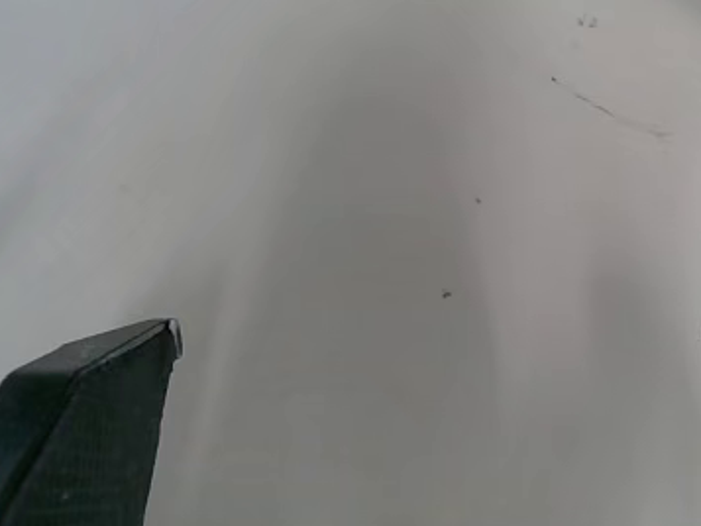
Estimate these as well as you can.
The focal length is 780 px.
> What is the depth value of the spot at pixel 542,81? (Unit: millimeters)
Depth: 172 mm.
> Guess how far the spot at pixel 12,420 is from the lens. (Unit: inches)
It's 2.8 in away.
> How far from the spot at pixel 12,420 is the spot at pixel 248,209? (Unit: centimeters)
approx 8.2 cm
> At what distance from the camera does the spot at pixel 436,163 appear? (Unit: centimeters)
Roughly 15.7 cm from the viewpoint.
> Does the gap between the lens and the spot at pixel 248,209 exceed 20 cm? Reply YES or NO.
NO
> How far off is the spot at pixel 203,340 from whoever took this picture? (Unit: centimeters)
About 13.3 cm from the camera.
